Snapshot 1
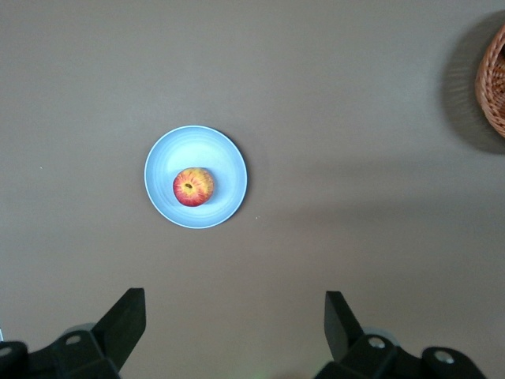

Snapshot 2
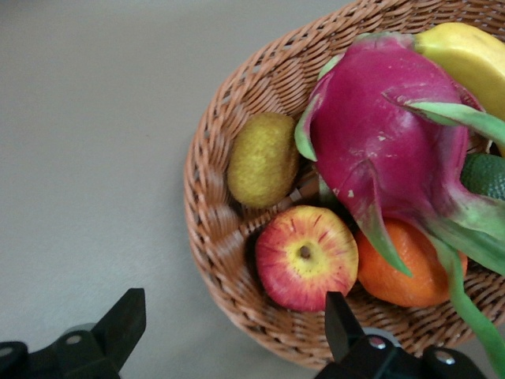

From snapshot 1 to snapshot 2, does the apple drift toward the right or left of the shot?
Right.
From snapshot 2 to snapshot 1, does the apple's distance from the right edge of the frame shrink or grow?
Grow.
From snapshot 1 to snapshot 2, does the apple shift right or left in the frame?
Right.
